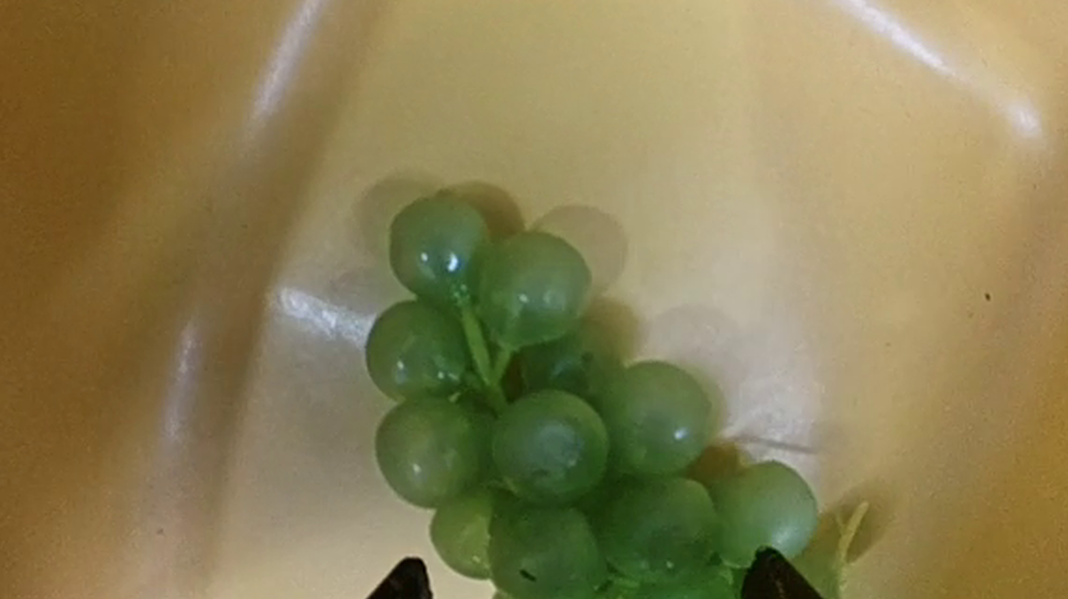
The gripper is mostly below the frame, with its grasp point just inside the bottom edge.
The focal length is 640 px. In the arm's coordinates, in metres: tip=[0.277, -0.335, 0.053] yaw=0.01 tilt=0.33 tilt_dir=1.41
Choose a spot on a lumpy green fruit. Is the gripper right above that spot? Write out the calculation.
Lumpy green fruit: pixel (548, 440)
Going straight down, the gripper lands at: (591, 585)
Offset right in the picture ≈ -0.006 m
Offset up in the picture ≈ 0.026 m
Picture right, in the arm's axes = (cos(yaw), sin(yaw)) = (cos(0.01), sin(0.01)) = (1.000, 0.010)
Picture up, in the arm's axes = (-sin(yaw), cos(yaw)) = (-0.010, 1.000)
Move = offset right × picture right + offset up × picture up = -0.006 × (1.000, 0.010) + 0.026 × (-0.010, 1.000) = (-0.006, 0.026) m
New position = tip + move = (0.277, -0.335) + (-0.006, 0.026) = (0.271, -0.309) m
Distance to move = √((-0.006)² + 0.026²) = 0.027 m
Lined up (within 0.02 m)? 0.027 ≥ 0.02, so no
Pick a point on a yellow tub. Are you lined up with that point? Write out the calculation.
Yellow tub: pixel (847, 55)
Going straight down, the gripper lands at: (591, 585)
Offset right in the picture ≈ 0.055 m
Offset up in the picture ≈ 0.088 m
Picture right, in the arm's axes = (cos(yaw), sin(yaw)) = (cos(0.01), sin(0.01)) = (1.000, 0.010)
Picture up, in the arm's axes = (-sin(yaw), cos(yaw)) = (-0.010, 1.000)
Move = offset right × picture right + offset up × picture up = 0.055 × (1.000, 0.010) + 0.088 × (-0.010, 1.000) = (0.054, 0.089) m
New position = tip + move = (0.277, -0.335) + (0.054, 0.089) = (0.331, -0.246) m
Distance to move = √(0.054² + 0.089²) = 0.104 m
Lined up (within 0.02 m)? 0.104 ≥ 0.02, so no
